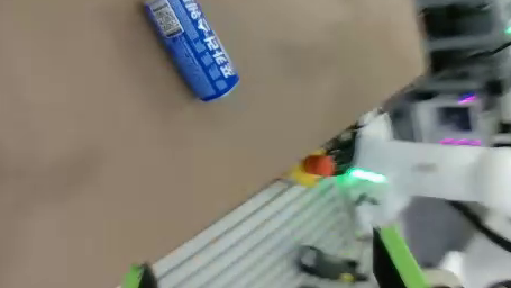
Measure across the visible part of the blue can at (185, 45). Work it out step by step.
Physical size ≈ 5.4 cm
Endpoints: (170, 54), (213, 31)
Size in pixels = √((213 - 170)² + (54 - 31)²) = 49 px
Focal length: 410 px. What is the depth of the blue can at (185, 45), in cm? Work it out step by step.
Depth = focal length · physical size / size in pixels = 410 · 5.4 / 49 = 45.2 cm
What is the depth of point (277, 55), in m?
0.609
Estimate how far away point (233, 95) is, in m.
0.544
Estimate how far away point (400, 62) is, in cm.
92.7
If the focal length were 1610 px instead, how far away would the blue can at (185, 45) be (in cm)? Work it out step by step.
Depth = focal length · physical size / size in pixels = 1610 · 5.4 / 49 = 177.4 cm
